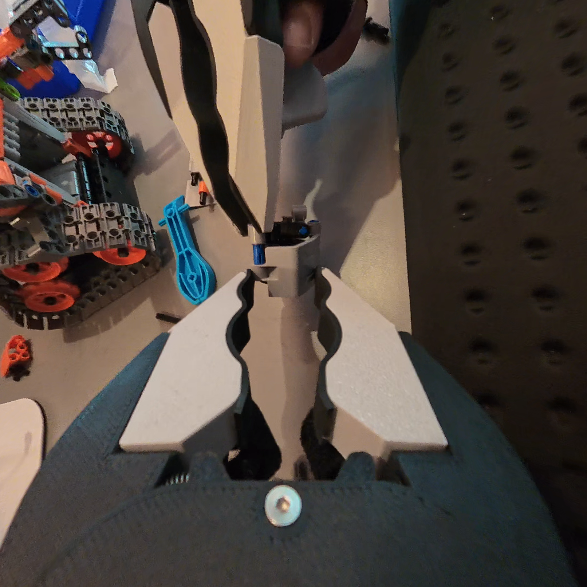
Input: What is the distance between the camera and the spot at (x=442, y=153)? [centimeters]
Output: The depth is 15.1 cm.
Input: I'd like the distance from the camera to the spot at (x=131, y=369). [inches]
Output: The spot at (x=131, y=369) sits about 3.1 in away.
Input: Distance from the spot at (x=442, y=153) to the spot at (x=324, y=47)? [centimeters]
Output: Best guess: 7.4 cm.
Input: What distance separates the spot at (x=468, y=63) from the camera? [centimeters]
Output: Approximately 15.7 cm.
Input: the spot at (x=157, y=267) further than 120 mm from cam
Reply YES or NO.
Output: YES
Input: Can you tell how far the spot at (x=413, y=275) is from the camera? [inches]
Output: The spot at (x=413, y=275) sits about 5.8 in away.
